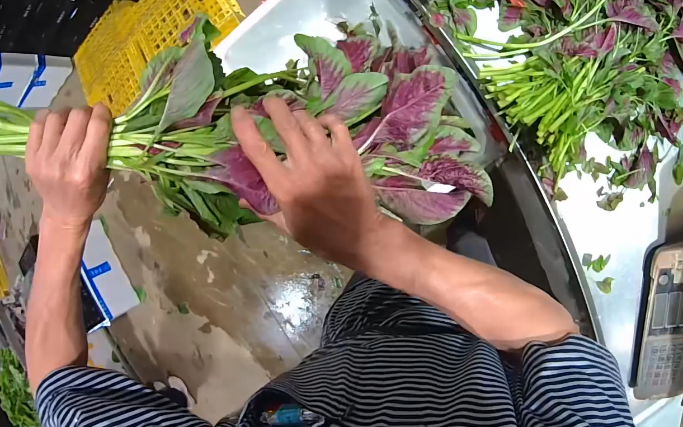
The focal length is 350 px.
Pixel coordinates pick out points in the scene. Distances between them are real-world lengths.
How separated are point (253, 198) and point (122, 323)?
2.192 meters

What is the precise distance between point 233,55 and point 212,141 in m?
0.682

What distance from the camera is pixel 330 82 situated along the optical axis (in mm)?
350

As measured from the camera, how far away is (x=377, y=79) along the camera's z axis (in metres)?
0.344

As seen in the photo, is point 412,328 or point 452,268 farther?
point 412,328

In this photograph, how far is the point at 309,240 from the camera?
0.286 metres

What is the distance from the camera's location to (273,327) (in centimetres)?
160.5

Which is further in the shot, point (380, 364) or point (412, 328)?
point (412, 328)

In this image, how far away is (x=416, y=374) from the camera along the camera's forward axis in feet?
0.895

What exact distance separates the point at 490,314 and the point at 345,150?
18.9 cm

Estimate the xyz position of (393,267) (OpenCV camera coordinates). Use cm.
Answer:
(4.3, 4.4, 27.8)

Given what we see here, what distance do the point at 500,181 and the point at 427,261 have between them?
1.024 meters

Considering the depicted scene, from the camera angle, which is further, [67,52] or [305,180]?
[67,52]

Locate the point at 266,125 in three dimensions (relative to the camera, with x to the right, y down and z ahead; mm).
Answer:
(-63, -74, 282)

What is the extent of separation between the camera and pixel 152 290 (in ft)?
5.611

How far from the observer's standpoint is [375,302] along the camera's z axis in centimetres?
44.2

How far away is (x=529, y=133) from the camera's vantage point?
0.443 m

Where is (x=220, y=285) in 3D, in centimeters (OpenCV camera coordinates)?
(-59.1, 36.0, 161.2)

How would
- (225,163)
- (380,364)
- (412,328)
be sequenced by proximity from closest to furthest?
(225,163) → (380,364) → (412,328)

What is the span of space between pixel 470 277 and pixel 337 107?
20.6 cm

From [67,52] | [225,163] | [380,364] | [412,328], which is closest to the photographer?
[225,163]

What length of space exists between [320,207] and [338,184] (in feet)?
0.077

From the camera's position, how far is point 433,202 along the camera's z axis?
14.95 inches
